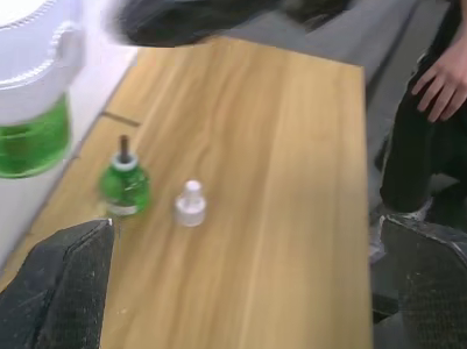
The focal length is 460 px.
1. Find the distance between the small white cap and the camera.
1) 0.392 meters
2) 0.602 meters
1) 0.392 meters
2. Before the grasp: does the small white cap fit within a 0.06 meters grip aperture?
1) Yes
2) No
1) Yes
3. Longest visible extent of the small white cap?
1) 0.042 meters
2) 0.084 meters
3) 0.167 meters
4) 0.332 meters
1) 0.042 meters
